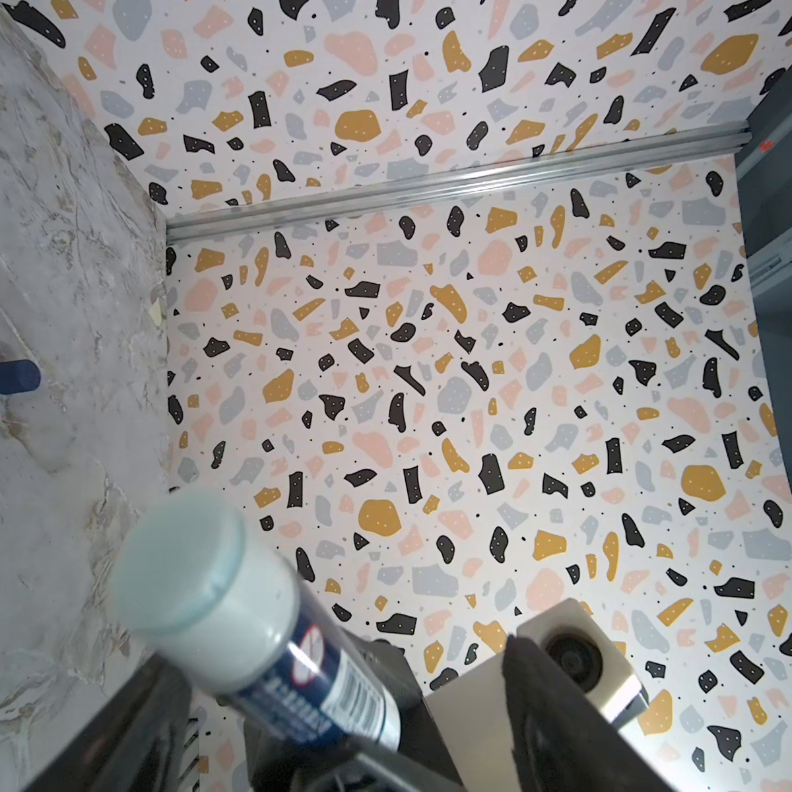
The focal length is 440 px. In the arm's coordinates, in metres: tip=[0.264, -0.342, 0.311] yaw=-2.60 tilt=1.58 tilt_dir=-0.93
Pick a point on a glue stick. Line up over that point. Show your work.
Glue stick: at (273, 644)
Going straight down, the gripper lands at: (341, 675)
Gap right in the image ≈ -0.022 m
Gap up in the image ≈ -0.013 m (measured parallel to the ground, though from here the point appears above the landing spot)
Image right, in the arm's axes = (cos(yaw), sin(yaw)) = (cos(-2.60), sin(-2.60)) = (-0.857, -0.516)
Image up, in the arm's axes = (-sin(yaw), cos(yaw)) = (0.516, -0.857)
Move = gap right · image right + gap up · image up = -0.022 · (-0.857, -0.516) + (-0.013) · (0.516, -0.857) = (0.012, 0.022) m
Goal = tip + move = (0.264, -0.342) + (0.012, 0.022) = (0.276, -0.320) m
Distance to move = √(0.012² + 0.022²) = 0.025 m
Lined up before the move (within 0.02 m)? 0.025 ≥ 0.02, so no
